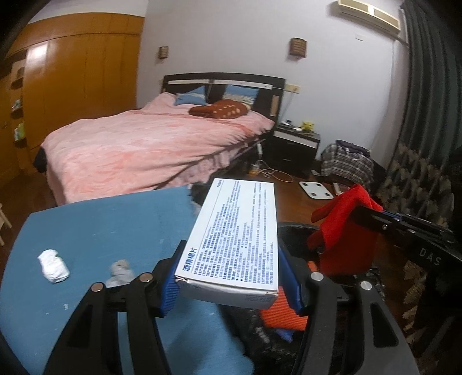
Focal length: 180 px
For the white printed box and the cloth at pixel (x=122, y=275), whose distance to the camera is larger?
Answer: cloth
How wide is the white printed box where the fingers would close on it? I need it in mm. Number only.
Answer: 53
